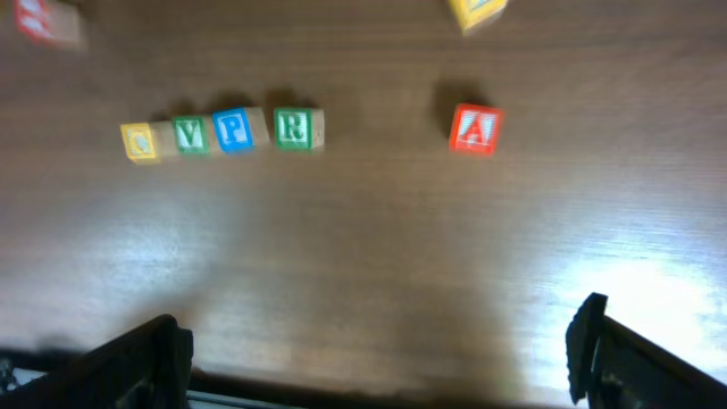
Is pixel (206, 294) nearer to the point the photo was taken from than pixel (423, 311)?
no
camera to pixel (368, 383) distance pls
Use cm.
37.5
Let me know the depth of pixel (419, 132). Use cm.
29.6
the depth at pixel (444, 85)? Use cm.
28.3
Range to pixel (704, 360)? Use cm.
29.5
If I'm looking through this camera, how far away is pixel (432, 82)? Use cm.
28.4
